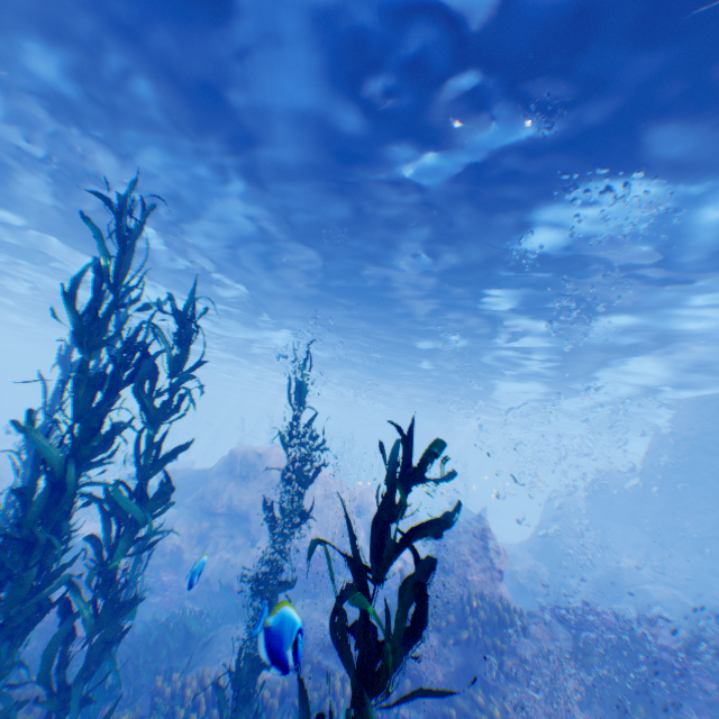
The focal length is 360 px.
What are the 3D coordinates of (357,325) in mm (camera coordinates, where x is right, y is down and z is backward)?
(-94, -1905, -19984)

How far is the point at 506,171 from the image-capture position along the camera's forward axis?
27.4 ft

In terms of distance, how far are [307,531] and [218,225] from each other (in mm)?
12736

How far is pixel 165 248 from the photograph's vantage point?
50.6ft

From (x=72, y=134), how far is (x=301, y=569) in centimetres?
1517

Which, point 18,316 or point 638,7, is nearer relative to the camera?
point 638,7

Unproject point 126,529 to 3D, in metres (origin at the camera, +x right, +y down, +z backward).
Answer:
(-3.27, 2.39, -5.04)

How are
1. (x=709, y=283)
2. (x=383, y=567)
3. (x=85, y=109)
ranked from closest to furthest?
(x=383, y=567) → (x=85, y=109) → (x=709, y=283)

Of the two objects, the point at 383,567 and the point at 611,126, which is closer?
the point at 383,567

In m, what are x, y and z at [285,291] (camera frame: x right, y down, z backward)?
(-3.56, -3.28, -17.38)

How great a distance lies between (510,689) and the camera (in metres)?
7.96

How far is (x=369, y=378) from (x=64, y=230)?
903 inches

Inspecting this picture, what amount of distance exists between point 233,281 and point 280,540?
14.3 meters

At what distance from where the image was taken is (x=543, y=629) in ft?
28.1

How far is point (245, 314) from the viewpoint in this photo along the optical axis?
71.4 feet

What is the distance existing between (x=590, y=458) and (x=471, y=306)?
199 feet

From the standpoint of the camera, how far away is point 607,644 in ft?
28.4

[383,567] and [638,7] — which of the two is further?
[638,7]

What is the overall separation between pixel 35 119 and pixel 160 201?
11.0ft

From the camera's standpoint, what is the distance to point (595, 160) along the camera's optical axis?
765 centimetres

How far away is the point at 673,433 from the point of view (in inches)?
812

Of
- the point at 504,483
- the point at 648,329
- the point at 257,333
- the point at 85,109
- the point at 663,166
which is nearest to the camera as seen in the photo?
the point at 663,166

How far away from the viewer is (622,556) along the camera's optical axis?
20156 mm
